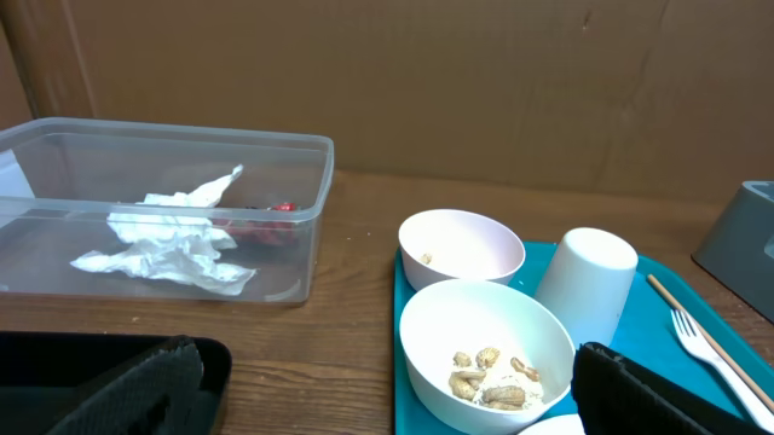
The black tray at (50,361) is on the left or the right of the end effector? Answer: left
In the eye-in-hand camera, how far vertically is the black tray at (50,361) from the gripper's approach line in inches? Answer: down 4.8 inches
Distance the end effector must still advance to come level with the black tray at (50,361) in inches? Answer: 4.4 inches
